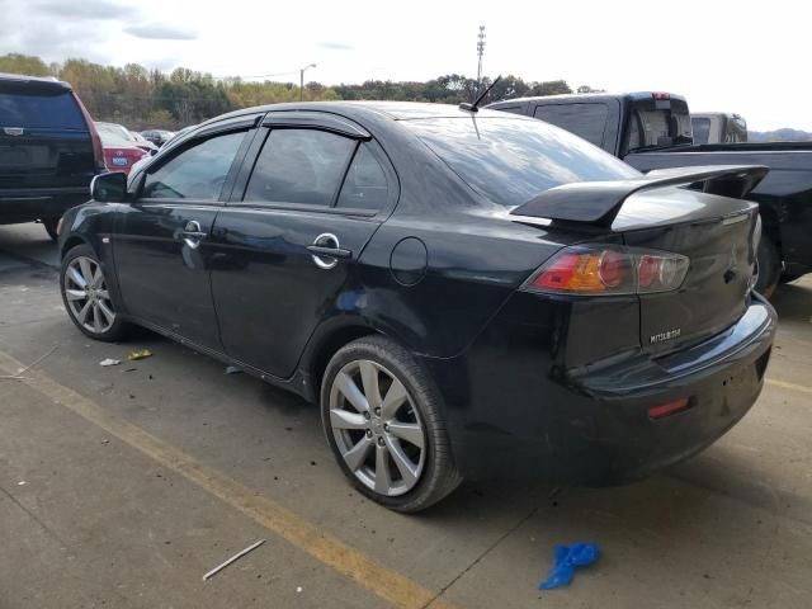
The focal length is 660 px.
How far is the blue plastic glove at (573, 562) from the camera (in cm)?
238.3
